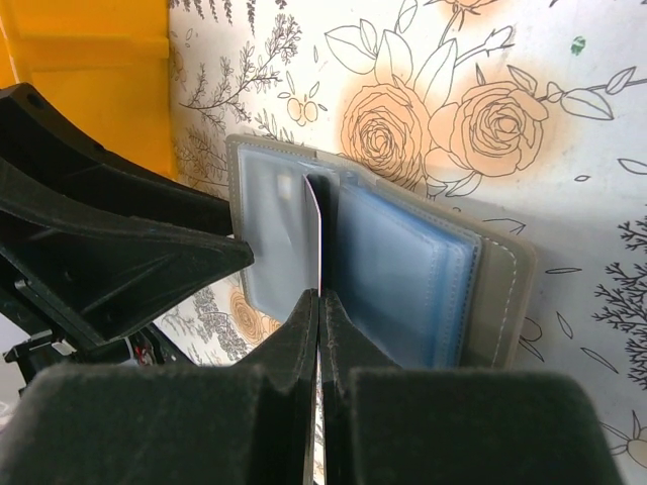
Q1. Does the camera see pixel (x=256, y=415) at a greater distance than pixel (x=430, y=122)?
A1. no

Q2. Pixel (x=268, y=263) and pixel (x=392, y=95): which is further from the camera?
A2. pixel (x=268, y=263)

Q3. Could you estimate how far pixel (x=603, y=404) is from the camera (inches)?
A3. 4.4 inches

